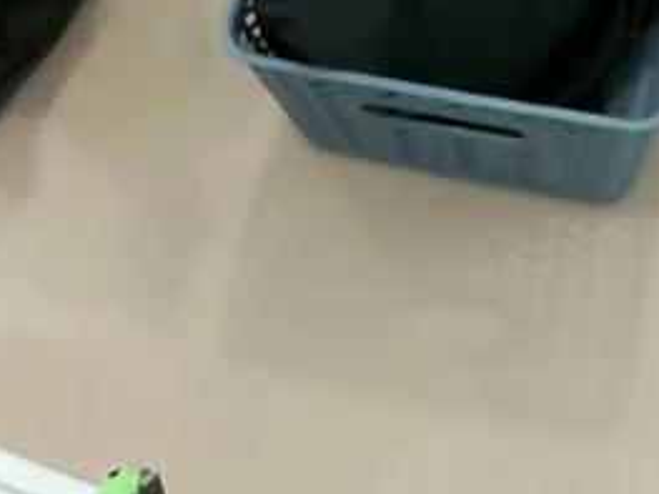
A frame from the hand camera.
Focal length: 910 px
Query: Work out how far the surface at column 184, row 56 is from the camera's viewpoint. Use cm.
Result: The camera sees the surface at column 184, row 56 at a depth of 58.1 cm.
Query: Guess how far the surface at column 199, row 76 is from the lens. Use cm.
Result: In camera coordinates, the surface at column 199, row 76 has a depth of 57.4 cm.
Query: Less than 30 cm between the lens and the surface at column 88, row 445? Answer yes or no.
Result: No
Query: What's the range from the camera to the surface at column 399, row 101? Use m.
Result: The distance from the camera to the surface at column 399, row 101 is 0.422 m.
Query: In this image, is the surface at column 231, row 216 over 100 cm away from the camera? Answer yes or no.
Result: No
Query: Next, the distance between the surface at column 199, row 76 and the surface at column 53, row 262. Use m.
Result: The direct distance between the surface at column 199, row 76 and the surface at column 53, row 262 works out to 0.148 m.
